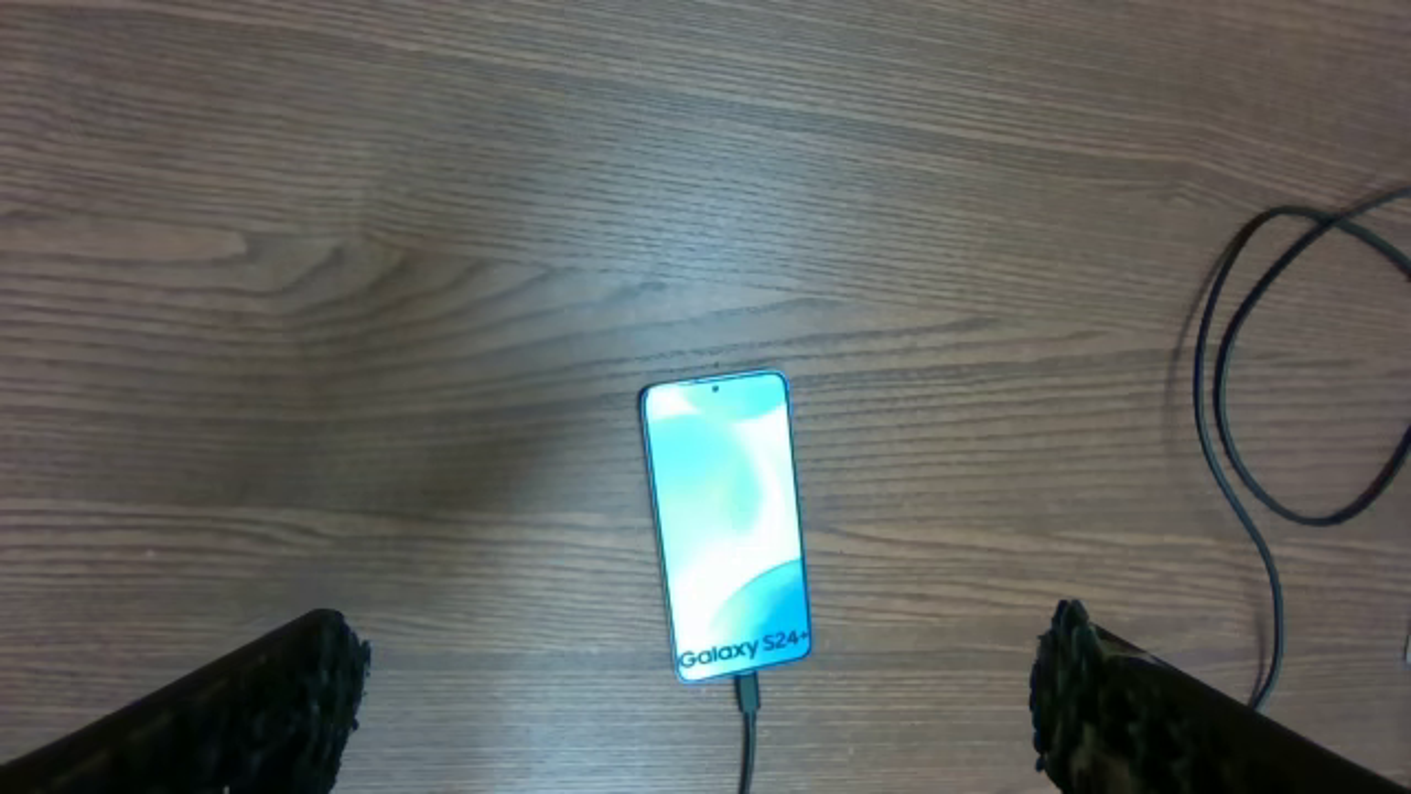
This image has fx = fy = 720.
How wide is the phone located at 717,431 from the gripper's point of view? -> 74 millimetres
